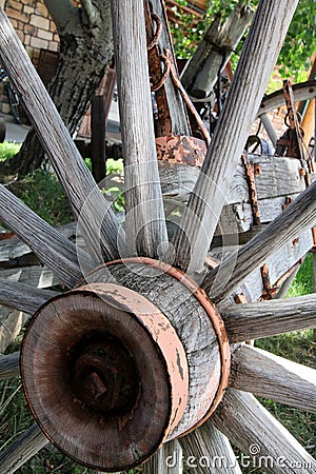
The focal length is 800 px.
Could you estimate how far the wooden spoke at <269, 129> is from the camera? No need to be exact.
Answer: ~379 cm
